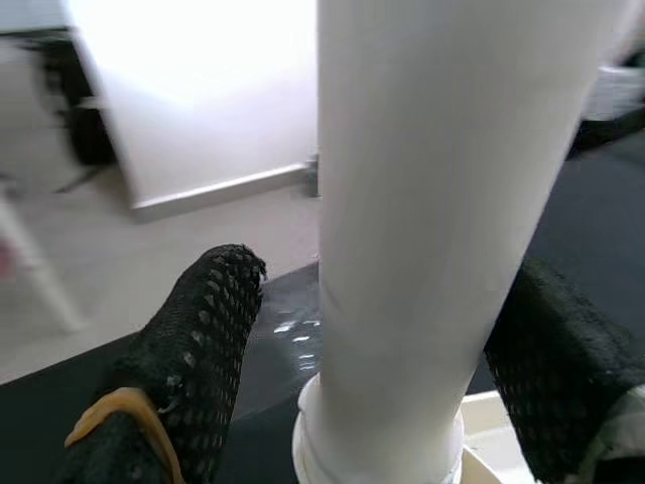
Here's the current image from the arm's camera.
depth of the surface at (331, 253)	6.5 cm
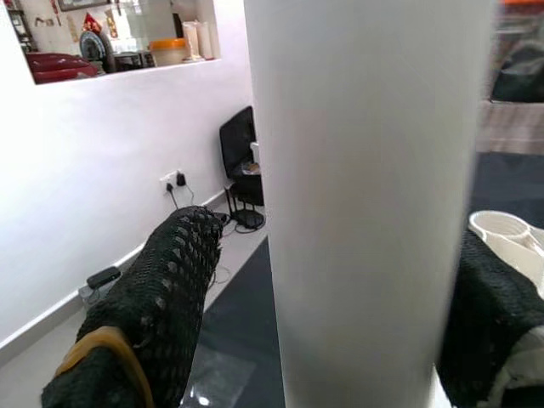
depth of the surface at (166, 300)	6.3 cm
